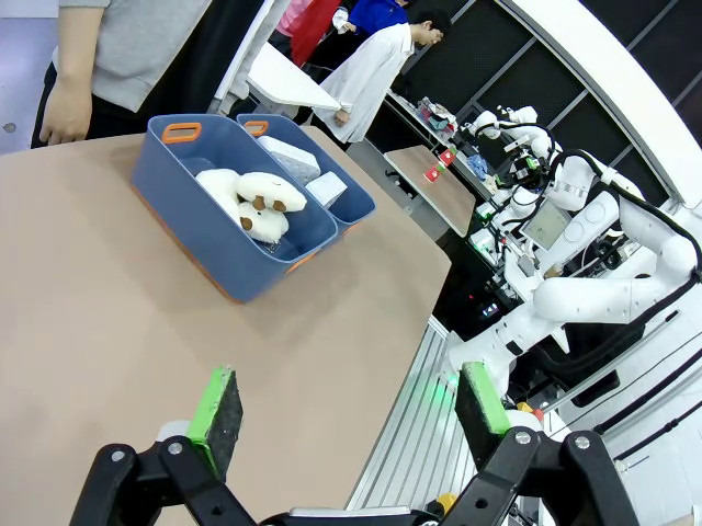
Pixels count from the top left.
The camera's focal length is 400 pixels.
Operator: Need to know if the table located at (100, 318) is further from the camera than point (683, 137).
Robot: No
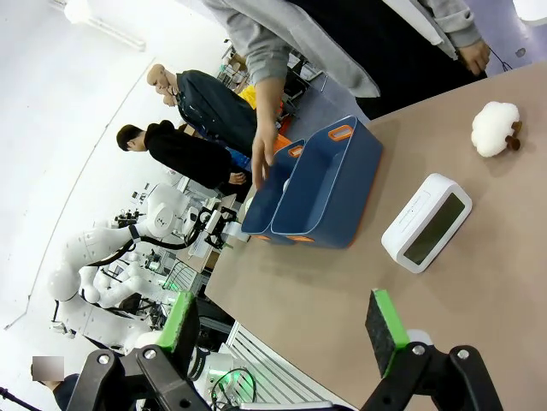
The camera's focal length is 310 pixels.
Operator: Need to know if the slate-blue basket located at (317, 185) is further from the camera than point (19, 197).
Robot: No
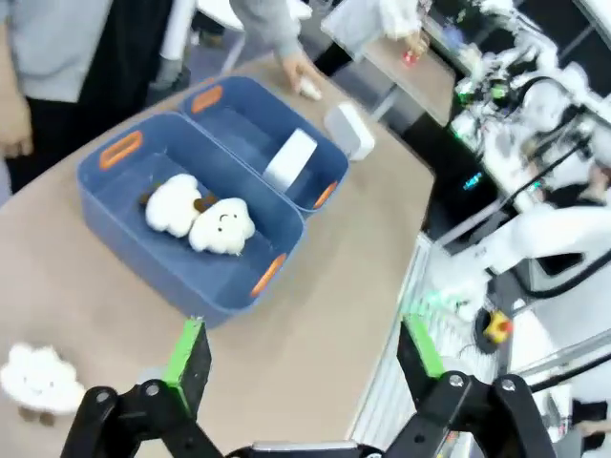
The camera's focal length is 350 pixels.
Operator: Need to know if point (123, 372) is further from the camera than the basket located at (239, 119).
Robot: No
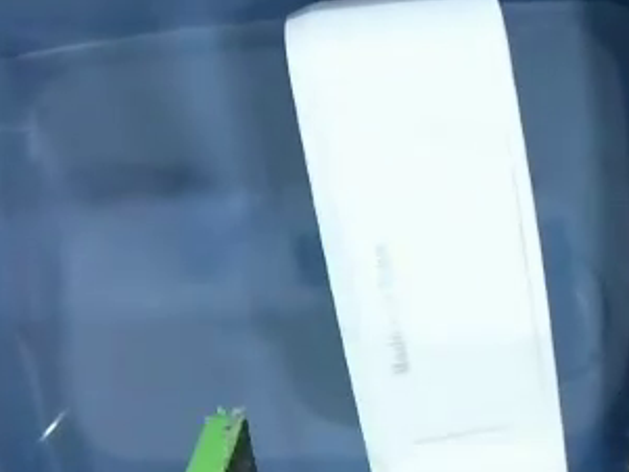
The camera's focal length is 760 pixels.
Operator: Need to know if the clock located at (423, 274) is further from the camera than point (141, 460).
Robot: No
